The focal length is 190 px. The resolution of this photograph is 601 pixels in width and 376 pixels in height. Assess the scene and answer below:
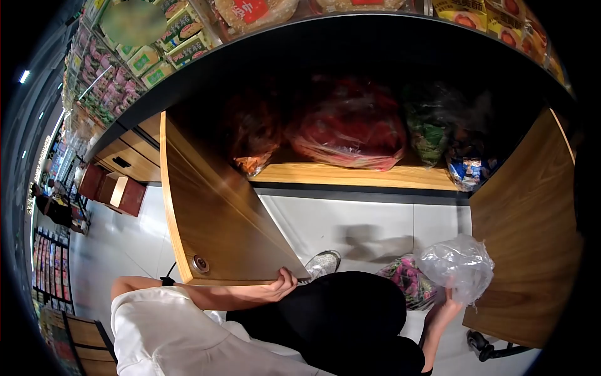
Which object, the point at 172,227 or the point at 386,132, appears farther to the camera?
the point at 386,132

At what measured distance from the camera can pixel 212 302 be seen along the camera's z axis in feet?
0.881

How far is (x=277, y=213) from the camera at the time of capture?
0.775 metres

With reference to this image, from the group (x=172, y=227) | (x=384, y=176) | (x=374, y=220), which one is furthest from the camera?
(x=374, y=220)

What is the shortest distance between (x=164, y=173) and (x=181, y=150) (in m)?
0.098

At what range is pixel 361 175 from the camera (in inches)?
22.99

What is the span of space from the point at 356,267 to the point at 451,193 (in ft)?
1.309

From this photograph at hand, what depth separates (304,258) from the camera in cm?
65.0

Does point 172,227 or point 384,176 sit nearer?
point 172,227

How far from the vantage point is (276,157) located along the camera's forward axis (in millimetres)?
753

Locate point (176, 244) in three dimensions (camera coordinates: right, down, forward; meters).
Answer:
(-0.113, 0.052, 0.151)

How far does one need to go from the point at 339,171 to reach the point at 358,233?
0.224 metres

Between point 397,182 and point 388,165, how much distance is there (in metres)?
0.061

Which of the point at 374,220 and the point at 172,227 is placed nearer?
the point at 172,227

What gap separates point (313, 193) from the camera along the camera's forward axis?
653 mm

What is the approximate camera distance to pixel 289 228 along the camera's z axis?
0.724 m

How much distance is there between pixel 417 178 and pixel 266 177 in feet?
1.701

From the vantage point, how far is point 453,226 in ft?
1.671

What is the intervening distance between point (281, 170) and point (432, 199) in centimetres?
53.2

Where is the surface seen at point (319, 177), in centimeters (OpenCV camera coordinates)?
(7.7, -3.9, 63.2)

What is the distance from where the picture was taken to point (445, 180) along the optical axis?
19.16 inches

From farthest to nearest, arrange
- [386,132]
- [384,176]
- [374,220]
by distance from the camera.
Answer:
[374,220], [384,176], [386,132]

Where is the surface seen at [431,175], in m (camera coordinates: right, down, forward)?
(0.440, -0.043, 0.509)
